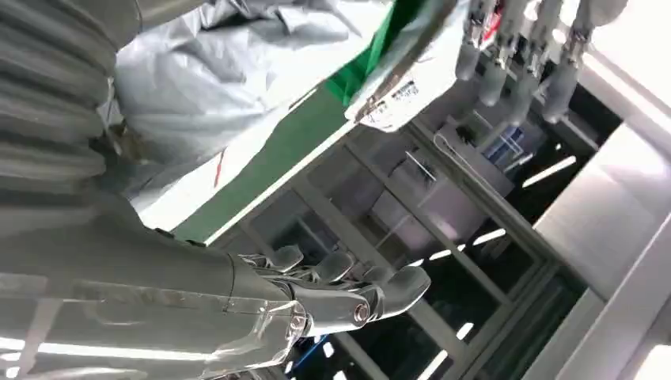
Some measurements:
which is deeper the spot at pixel <431, 67> or the spot at pixel <550, 241>
spot at pixel <550, 241>
Range to the spot at pixel <553, 347>? In feet, please. Round it. Number only.
8
How far off is the spot at pixel <607, 259> from whoever took this picture? In feet, please. Round it. Number only.
8
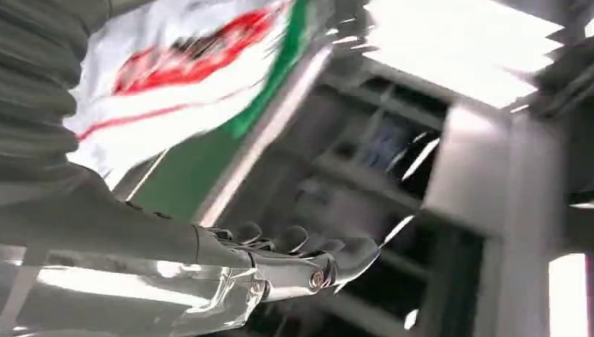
Range to the spot at pixel <439, 278>? In feet, please. Round it. Number only.
8
How far off is the spot at pixel <483, 224> from whoever took this picture? In feet, please. Round it. Number only.
9
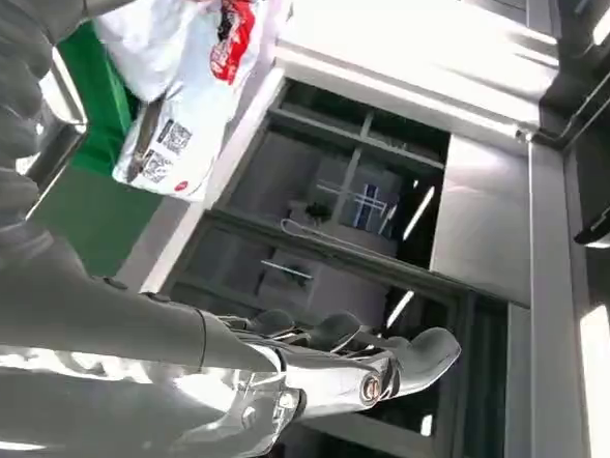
Range to the spot at pixel <357, 20>? In feet, please. Round it. Number only.
12
How far off is the spot at pixel <229, 303> from whoever took this picture? In feet, please. Round it. Number only.
10
